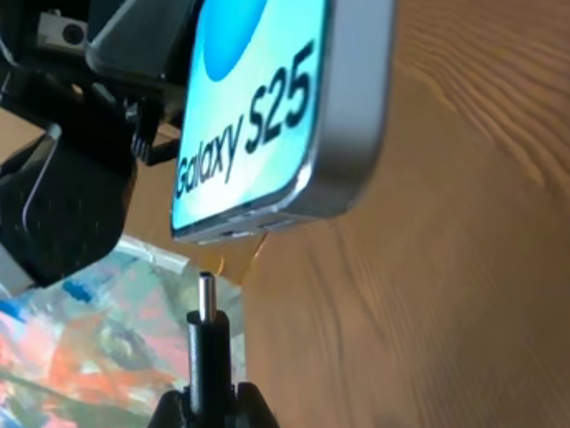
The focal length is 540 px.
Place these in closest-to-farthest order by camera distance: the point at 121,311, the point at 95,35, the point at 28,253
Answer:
the point at 95,35 → the point at 28,253 → the point at 121,311

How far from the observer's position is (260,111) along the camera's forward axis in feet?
0.231

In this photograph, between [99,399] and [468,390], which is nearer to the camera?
[468,390]

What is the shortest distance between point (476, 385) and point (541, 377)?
50 mm

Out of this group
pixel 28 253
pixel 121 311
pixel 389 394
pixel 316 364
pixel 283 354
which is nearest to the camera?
pixel 28 253

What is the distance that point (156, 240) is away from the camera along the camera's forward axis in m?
0.932

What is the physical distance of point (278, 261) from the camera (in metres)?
0.833

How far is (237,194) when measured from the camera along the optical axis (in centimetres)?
7.3

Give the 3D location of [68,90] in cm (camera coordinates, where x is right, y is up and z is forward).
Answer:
(-10.2, 5.9, 24.2)

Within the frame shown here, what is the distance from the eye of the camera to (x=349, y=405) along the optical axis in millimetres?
508

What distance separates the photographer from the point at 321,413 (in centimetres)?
54.9

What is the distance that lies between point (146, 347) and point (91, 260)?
2.907ft

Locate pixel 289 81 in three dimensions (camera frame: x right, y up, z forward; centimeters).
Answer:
(0.0, 1.5, 6.2)

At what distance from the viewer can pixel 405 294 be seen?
49.9cm

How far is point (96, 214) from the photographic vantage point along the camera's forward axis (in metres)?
0.234

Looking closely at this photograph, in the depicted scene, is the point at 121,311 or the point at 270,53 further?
the point at 121,311

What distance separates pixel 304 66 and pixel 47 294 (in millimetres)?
1050

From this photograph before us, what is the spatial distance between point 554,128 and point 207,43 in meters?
0.370

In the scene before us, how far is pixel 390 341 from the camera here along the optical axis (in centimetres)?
48.9

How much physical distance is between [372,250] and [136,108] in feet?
1.376

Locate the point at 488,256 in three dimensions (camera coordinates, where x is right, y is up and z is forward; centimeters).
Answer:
(14.6, -3.2, 42.3)

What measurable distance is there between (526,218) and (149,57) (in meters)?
0.340
